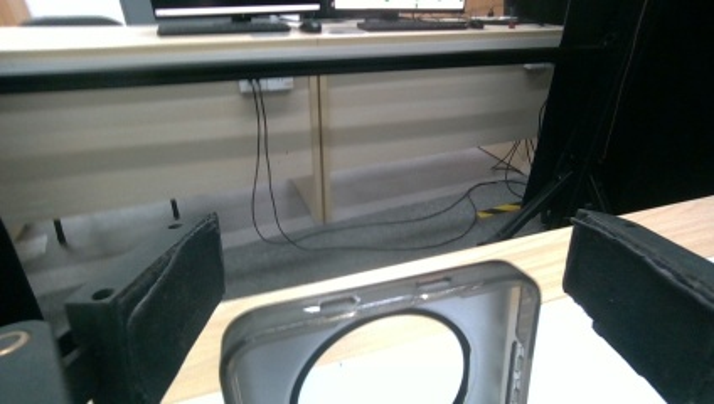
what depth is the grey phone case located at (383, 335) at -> 0.27 m.
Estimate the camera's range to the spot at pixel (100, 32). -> 1.25 m.
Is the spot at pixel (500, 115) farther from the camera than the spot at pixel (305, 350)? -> Yes.
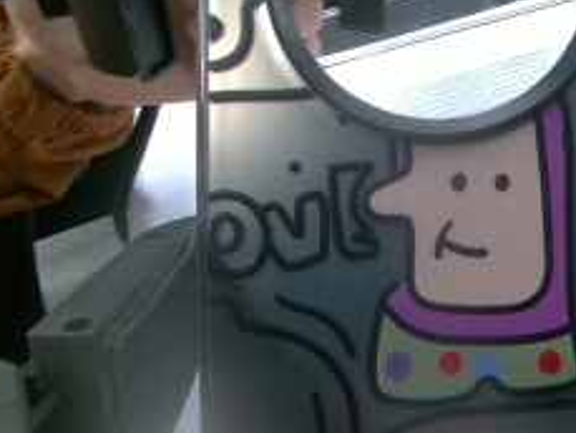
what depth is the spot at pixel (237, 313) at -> 0.08 m.
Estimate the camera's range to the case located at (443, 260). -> 0.07 m.
